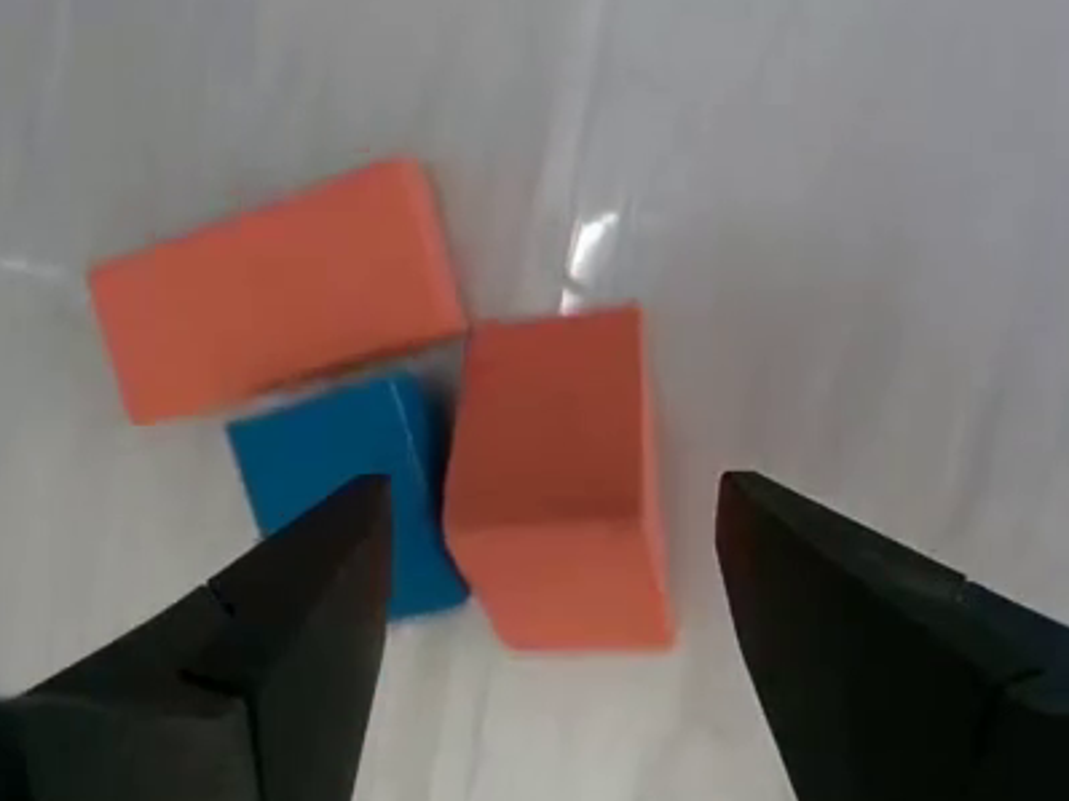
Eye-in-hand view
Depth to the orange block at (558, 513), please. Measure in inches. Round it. 5 inches.
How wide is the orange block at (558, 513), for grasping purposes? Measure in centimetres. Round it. 3 centimetres.
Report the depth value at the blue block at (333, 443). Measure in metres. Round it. 0.13 metres.
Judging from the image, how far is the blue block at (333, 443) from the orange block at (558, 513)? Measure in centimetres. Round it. 4 centimetres.
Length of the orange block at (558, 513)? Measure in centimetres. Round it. 5 centimetres.
